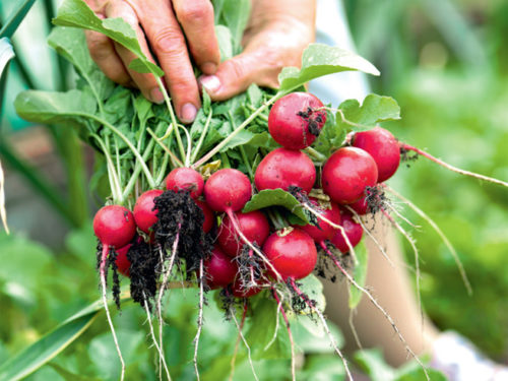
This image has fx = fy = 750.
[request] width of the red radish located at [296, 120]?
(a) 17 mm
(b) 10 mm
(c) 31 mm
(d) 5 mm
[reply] (c)
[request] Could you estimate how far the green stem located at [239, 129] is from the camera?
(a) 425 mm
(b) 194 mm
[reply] (a)
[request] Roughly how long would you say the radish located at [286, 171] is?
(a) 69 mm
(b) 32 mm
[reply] (b)
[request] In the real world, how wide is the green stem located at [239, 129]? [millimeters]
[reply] 3 mm
